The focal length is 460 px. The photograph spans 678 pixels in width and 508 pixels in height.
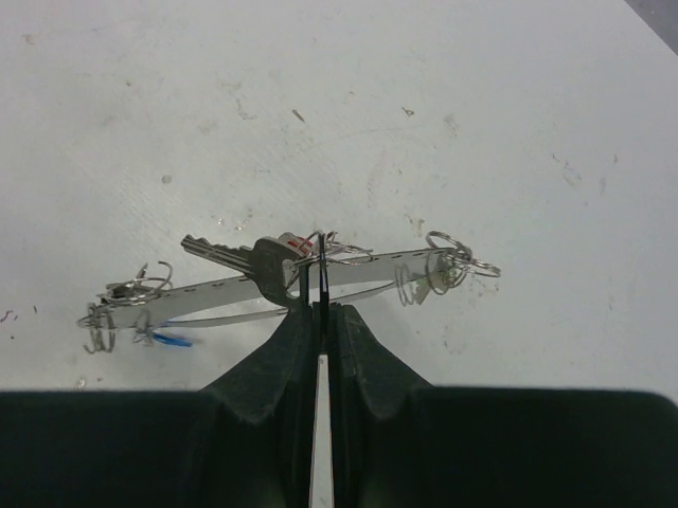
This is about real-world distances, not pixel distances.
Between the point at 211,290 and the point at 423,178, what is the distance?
187mm

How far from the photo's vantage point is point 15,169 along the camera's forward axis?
295mm

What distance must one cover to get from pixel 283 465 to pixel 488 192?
0.35 metres

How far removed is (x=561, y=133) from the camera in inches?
16.46

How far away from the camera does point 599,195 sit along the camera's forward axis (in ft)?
1.36

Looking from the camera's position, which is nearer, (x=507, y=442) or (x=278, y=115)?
(x=507, y=442)

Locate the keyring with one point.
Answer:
(140, 288)

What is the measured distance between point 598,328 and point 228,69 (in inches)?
14.45

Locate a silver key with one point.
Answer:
(218, 254)

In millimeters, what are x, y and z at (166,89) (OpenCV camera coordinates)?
(-126, -120, 332)

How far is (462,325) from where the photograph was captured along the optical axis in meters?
0.36

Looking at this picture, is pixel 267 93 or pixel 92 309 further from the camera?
pixel 267 93

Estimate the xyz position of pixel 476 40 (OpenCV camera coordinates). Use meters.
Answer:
(0.124, -0.192, 0.413)

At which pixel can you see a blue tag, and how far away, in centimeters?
(170, 340), 30.0 centimeters

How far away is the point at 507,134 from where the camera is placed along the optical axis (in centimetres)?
40.3

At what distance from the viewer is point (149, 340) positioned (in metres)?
0.30

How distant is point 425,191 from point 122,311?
0.24 meters

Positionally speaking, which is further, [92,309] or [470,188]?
[470,188]

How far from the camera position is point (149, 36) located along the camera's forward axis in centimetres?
33.7

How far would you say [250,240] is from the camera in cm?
32.6
